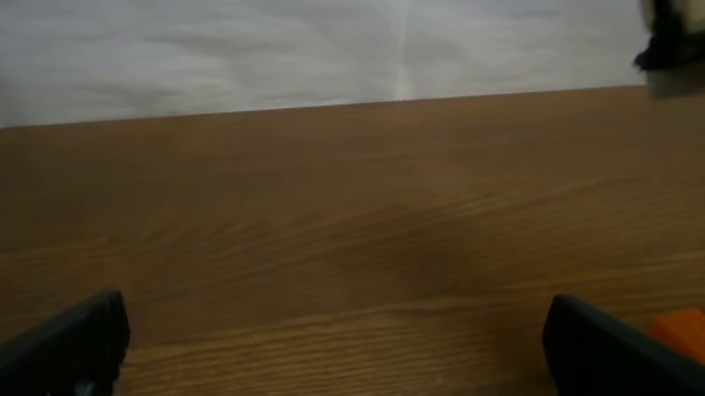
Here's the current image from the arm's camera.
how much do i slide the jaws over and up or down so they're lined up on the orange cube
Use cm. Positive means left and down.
[-18.3, 10.3]
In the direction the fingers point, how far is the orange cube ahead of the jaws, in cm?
9.3
